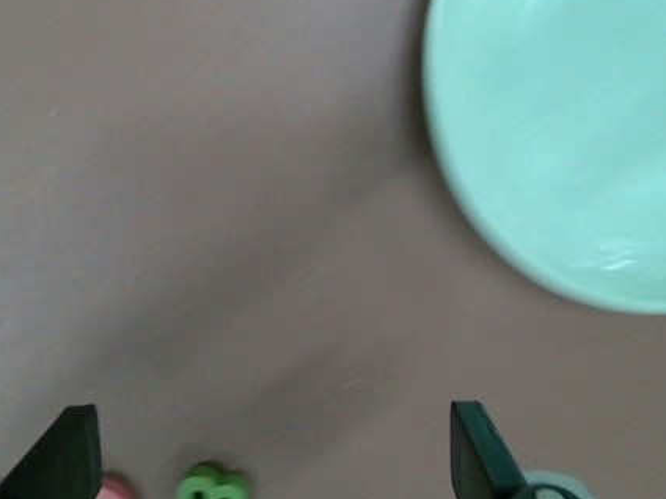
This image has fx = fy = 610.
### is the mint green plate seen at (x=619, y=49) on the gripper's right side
Yes

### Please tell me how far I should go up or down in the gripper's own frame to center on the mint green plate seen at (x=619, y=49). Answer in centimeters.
11 centimeters up

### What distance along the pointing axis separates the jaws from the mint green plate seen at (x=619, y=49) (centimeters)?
9 centimeters

